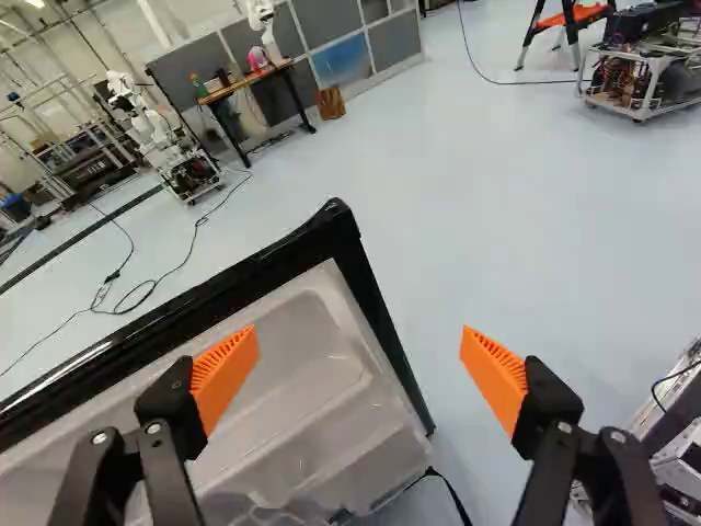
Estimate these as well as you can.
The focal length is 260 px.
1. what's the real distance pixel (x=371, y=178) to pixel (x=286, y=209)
Roughly 2.3 feet
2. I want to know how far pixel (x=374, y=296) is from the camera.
Roughly 0.9 feet
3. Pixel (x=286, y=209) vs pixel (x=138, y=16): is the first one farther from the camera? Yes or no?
No
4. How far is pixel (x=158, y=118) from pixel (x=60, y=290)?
Roughly 5.9 feet
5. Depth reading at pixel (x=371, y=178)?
Roughly 6.5 feet
